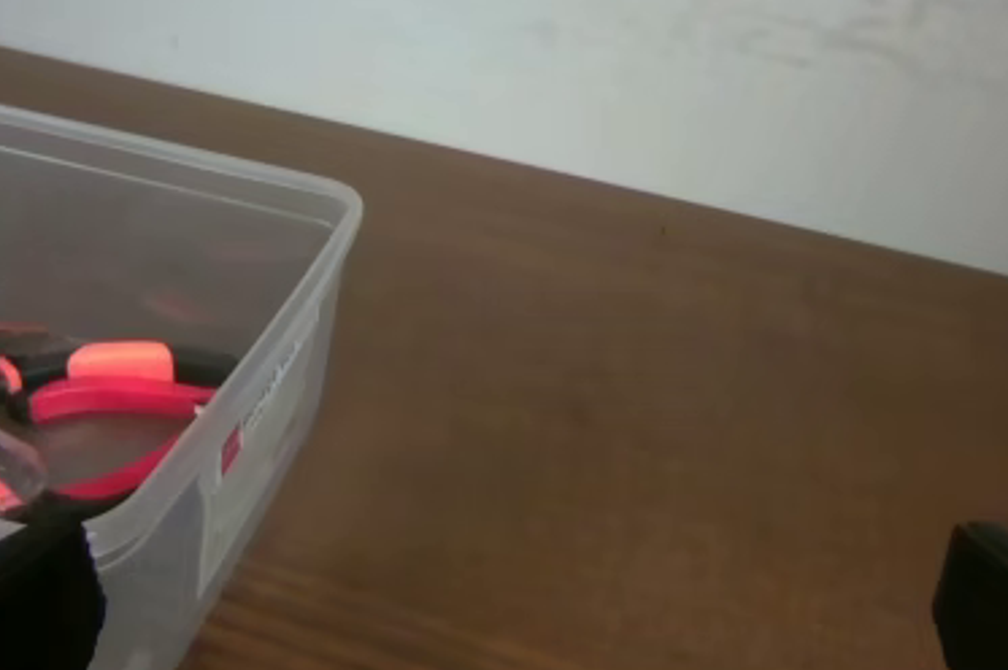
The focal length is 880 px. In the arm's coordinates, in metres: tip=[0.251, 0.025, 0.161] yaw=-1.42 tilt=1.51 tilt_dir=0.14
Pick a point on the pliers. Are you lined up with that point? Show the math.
Pliers: pixel (104, 395)
Spot straight below the gripper: below the image
Error right in the image ≈ -0.135 m
Error up in the image ≈ 0.199 m
Image right, in the arm's axes = (cos(yaw), sin(yaw)) = (cos(-1.42), sin(-1.42)) = (0.150, -0.989)
Image up, in the arm's axes = (-sin(yaw), cos(yaw)) = (0.989, 0.150)
Move = error right * image right + error up * image up = -0.135 * (0.150, -0.989) + 0.199 * (0.989, 0.150) = (0.177, 0.163) m
Goal = tip + move = (0.251, 0.025) + (0.177, 0.163) = (0.428, 0.188) m
Length of the move = sqrt(0.177^2 + 0.163^2) = 0.241 m
Lined up (within 0.02 m)? 0.241 >= 0.02, so no
